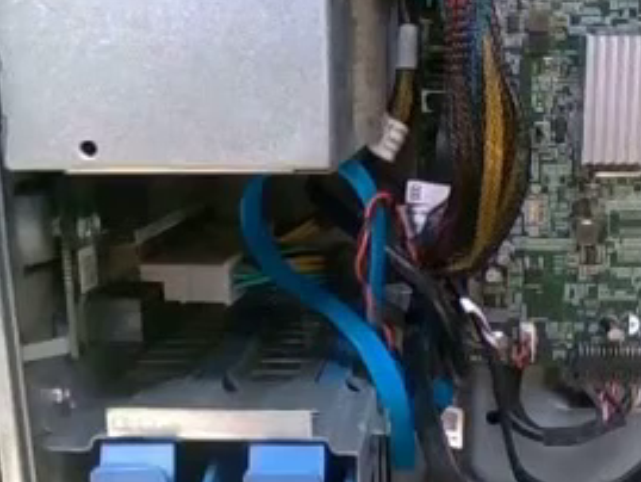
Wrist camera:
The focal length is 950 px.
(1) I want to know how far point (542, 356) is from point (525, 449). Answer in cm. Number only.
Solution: 4
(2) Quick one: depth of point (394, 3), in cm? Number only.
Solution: 29
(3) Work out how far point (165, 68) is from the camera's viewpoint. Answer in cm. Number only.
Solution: 18
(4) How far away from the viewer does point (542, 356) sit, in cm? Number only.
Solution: 32
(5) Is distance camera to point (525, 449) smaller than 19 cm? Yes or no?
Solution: No.
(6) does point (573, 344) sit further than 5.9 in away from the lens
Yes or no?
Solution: Yes.
